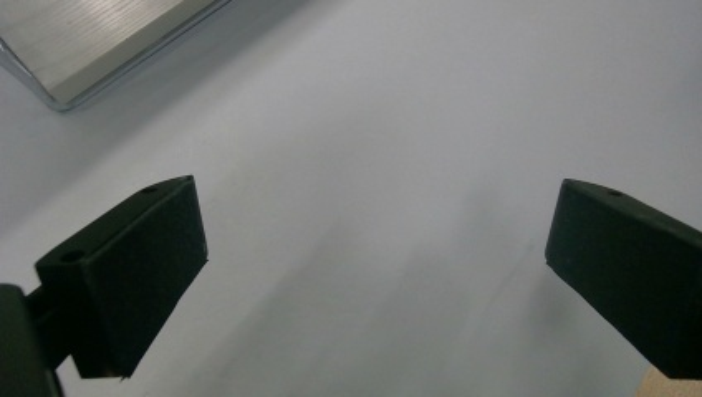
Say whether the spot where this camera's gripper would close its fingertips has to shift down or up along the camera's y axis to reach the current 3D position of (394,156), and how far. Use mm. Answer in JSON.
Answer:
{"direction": "up", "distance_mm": 24}

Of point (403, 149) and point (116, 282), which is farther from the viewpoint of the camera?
point (403, 149)

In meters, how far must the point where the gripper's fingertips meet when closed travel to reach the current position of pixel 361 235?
0.024

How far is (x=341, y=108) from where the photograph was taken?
0.165 m

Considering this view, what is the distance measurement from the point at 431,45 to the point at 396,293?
126mm

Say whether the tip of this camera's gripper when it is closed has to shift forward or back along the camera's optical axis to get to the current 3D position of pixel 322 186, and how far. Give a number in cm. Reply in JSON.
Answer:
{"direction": "forward", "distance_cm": 3.4}

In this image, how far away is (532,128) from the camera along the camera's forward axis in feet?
0.498

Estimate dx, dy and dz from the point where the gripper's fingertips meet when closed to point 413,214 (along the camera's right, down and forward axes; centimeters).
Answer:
(1.4, 0.0, 2.5)

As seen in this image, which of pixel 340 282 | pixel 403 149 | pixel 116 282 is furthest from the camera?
pixel 403 149

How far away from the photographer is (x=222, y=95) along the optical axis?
0.576 feet

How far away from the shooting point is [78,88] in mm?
174

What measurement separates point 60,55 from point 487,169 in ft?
0.690

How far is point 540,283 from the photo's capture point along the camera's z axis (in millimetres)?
121

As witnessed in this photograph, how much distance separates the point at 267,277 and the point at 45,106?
156 millimetres

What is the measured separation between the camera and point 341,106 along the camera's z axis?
0.166 metres

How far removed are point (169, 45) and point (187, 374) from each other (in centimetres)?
16.9

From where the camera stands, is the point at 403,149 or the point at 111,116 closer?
the point at 403,149

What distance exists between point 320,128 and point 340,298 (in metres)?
0.076

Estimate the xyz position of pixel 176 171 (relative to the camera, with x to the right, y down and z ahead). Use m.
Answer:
(-0.076, -0.012, 0.156)

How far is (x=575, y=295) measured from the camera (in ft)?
0.387

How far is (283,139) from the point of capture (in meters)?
0.159

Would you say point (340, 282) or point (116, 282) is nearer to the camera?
point (116, 282)

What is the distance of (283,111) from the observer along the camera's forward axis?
0.167 metres

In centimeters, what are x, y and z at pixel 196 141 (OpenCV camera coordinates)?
(-7.0, -2.6, 16.3)

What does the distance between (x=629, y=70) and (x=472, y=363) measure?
0.150 m

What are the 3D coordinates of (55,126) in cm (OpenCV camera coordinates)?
(-14.5, -3.5, 17.5)

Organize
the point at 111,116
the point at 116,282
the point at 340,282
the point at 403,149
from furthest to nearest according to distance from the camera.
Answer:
1. the point at 111,116
2. the point at 403,149
3. the point at 340,282
4. the point at 116,282
